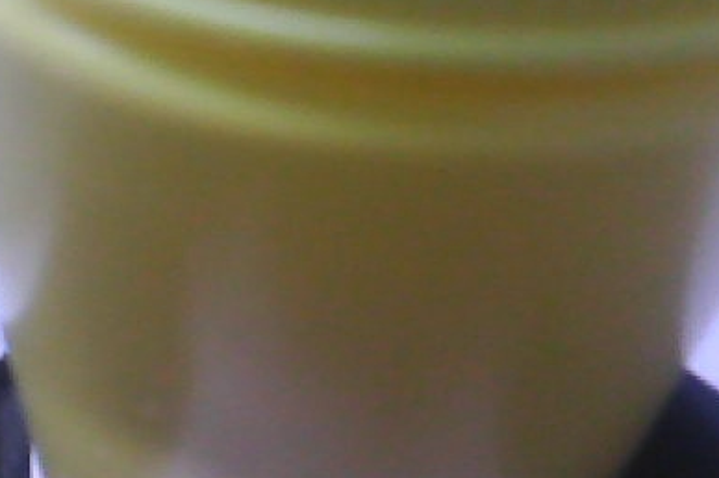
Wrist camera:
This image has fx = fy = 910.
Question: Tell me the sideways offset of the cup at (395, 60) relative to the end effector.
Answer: Right: 1.3 centimeters

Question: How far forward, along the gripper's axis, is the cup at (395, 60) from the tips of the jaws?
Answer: 0.7 centimeters

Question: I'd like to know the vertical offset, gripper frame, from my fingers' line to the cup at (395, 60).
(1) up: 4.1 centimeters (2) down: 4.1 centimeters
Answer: (1) up: 4.1 centimeters

